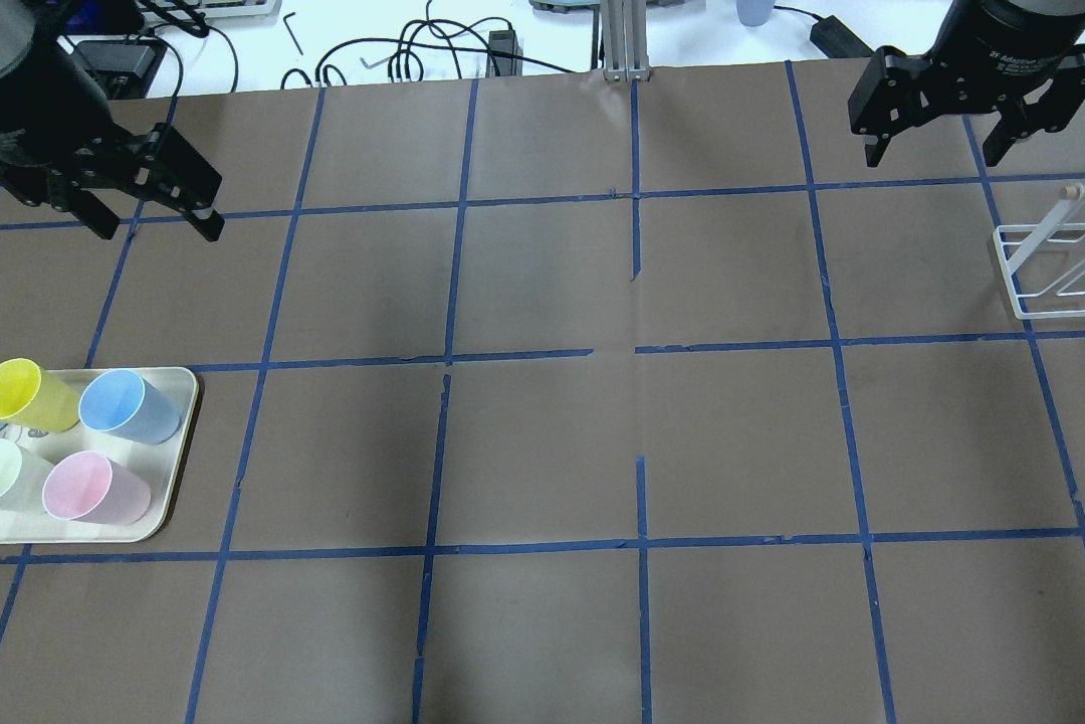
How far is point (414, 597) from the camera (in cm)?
77.4
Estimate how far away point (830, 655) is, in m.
0.727
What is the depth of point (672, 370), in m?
0.869
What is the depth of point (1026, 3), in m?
0.376
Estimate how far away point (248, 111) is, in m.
1.093
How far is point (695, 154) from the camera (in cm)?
100.4
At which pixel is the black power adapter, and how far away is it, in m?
(830, 35), 1.163 m
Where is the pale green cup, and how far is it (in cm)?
(9, 476), 79.1 cm
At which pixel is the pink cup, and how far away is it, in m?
(87, 486), 0.810 m
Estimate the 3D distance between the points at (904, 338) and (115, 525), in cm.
96.7
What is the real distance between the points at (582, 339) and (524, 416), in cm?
12.3
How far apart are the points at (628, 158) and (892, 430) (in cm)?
51.8
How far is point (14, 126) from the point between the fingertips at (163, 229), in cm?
14.9
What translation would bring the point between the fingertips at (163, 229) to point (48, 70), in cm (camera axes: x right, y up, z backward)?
2.2, 6.9, 13.9
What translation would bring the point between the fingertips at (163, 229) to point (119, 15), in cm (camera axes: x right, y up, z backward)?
3.6, 12.2, 9.9
